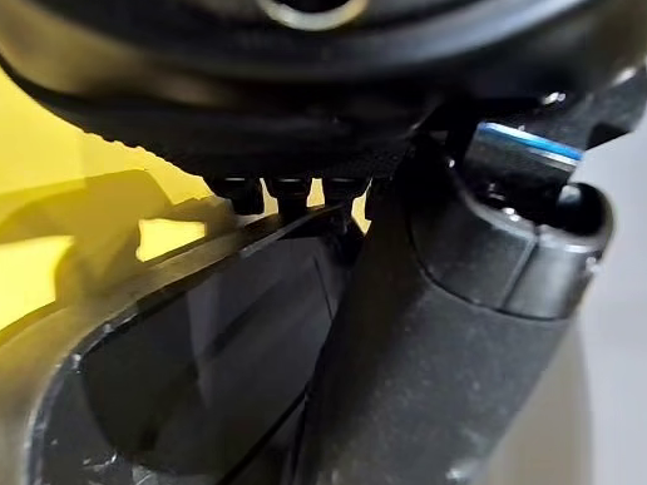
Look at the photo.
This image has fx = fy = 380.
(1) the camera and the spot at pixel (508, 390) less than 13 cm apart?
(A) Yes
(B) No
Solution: (A)
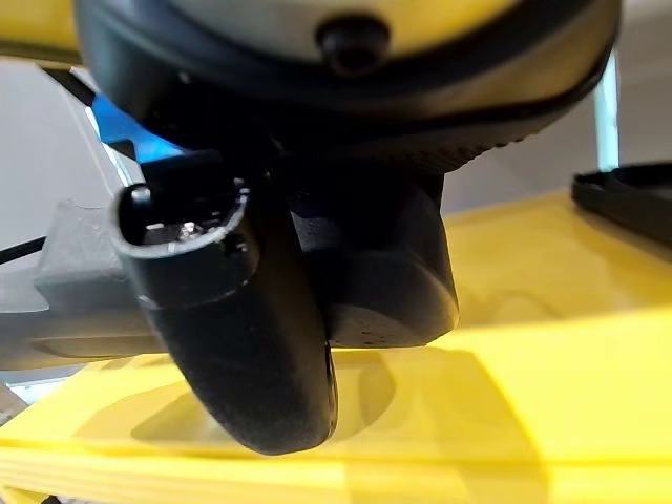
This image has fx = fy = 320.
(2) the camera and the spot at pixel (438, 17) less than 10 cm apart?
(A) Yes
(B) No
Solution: (A)
